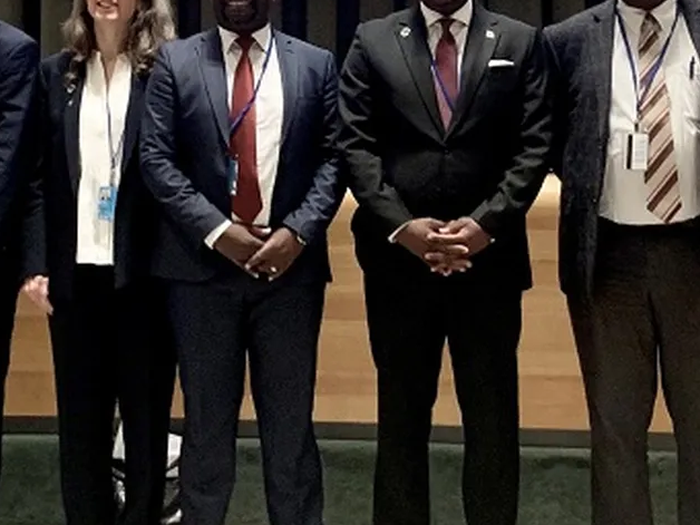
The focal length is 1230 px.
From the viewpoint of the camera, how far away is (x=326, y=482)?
3.60m

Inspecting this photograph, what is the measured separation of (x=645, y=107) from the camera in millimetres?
2806

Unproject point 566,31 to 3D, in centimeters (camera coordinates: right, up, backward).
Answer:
(50, 54, -292)

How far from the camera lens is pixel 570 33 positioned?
2908 millimetres

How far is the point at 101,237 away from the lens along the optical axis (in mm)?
2894

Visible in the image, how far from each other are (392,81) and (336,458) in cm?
127

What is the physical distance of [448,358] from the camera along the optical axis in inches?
141

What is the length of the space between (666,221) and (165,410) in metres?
1.26

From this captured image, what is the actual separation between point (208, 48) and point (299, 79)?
9.1 inches

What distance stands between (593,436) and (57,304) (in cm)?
131

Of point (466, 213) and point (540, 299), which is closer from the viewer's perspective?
point (466, 213)

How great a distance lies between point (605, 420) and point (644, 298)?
0.30m

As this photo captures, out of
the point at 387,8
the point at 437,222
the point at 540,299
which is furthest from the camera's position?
the point at 387,8

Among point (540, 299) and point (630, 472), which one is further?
point (540, 299)

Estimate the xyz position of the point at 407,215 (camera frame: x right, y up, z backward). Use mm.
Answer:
(123, 103, -2705)

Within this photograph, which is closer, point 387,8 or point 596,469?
point 596,469

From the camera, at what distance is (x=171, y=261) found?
2.83 m

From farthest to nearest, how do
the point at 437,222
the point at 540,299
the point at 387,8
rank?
the point at 387,8, the point at 540,299, the point at 437,222

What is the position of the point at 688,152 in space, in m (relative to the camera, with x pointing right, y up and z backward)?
(0.74, 0.25, -2.80)

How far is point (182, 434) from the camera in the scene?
10.8 feet

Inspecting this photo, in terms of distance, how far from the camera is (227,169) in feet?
9.28

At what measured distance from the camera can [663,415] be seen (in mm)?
3519

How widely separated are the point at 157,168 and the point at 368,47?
1.83 feet
